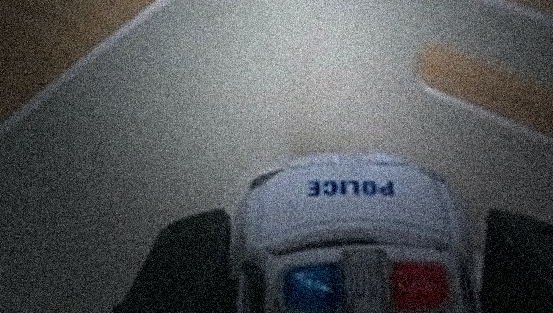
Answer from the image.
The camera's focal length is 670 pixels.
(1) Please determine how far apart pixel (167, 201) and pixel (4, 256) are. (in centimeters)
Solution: They're about 6.3 cm apart.
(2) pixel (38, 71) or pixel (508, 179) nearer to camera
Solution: Pixel (508, 179) is nearer the lens.
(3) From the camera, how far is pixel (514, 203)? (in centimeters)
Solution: Looks like 22.9 cm.
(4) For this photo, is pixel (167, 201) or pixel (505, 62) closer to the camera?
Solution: Pixel (505, 62) is closer.
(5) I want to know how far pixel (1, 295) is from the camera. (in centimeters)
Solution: It's roughly 19.5 cm from the lens.
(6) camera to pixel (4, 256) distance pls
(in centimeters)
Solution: 19.1 cm.
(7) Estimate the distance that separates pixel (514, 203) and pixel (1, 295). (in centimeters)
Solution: Roughly 16.9 cm in a straight line.
